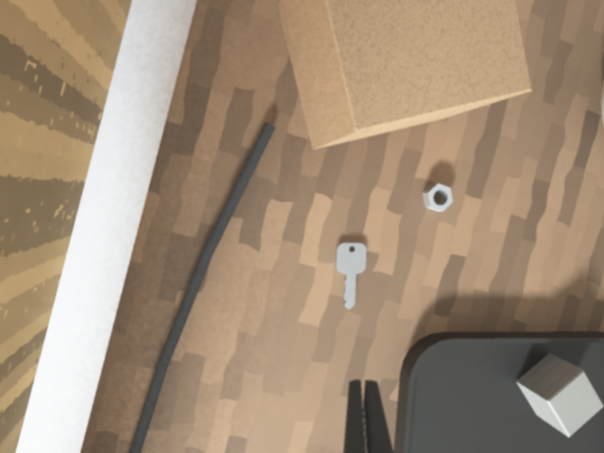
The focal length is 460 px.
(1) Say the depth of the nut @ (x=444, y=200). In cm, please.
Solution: 29.4
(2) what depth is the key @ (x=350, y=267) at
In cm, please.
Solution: 28.6
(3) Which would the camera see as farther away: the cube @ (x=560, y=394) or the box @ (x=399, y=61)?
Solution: cube
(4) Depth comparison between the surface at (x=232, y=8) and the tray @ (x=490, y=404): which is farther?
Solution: tray @ (x=490, y=404)
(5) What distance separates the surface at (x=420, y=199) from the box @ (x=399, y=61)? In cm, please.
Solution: 12.0
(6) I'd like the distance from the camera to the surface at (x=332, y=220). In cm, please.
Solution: 28.5
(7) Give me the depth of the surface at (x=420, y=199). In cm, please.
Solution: 29.5
